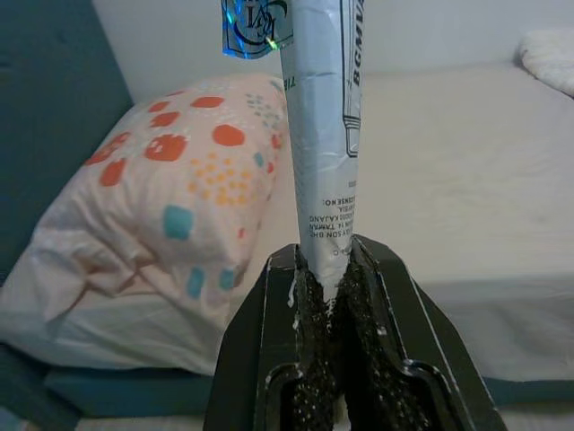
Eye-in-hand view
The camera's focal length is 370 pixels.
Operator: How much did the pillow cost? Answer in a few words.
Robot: Can't tell from the photo.
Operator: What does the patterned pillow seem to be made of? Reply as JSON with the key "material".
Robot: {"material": "fabric"}
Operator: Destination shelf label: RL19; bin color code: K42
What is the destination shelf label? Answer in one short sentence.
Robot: The destination shelf label is RL19.
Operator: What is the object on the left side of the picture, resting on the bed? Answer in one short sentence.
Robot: It is a pillow with a colorful printed pattern.
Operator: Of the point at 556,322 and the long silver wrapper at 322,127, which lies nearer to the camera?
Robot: The long silver wrapper at 322,127 is closer.
